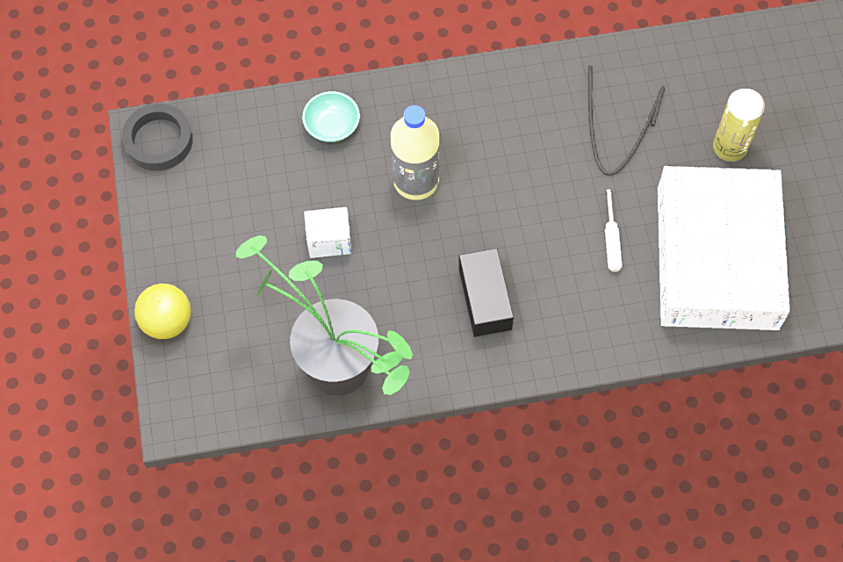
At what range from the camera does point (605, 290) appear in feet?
6.992

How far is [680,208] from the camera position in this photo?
6.906 feet

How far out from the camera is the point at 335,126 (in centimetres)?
224.3

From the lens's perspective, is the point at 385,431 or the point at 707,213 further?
the point at 385,431

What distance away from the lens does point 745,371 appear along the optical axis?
282.7 cm

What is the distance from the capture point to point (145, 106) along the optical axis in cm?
223.7

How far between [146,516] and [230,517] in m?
0.159

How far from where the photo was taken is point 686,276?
81.16 inches

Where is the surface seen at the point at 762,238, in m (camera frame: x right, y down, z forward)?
(0.491, -0.061, 2.084)

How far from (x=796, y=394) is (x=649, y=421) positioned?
0.958 feet

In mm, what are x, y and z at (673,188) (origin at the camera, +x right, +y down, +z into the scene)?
(368, -135, 2119)

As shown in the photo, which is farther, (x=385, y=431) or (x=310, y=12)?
(x=310, y=12)

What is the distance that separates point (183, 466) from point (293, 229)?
771 millimetres

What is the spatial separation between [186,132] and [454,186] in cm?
41.9

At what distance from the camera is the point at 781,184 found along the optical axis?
211.9cm

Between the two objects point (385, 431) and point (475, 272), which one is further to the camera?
point (385, 431)

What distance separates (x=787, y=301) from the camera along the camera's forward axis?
204.4 centimetres

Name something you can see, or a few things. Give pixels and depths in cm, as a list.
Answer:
- block (486, 292): 207.8 cm
